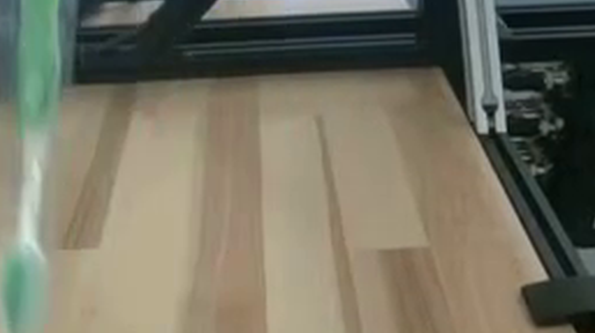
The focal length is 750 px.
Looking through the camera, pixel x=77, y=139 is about 51cm away.
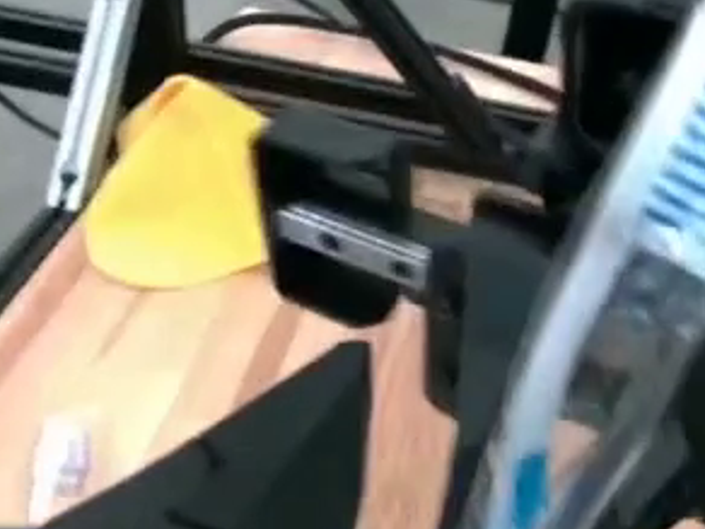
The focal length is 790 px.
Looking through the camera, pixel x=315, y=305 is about 22cm away.
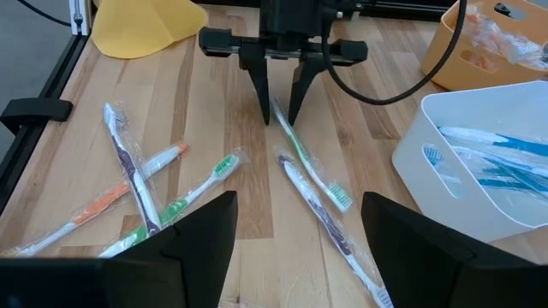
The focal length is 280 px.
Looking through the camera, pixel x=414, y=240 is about 7cm away.
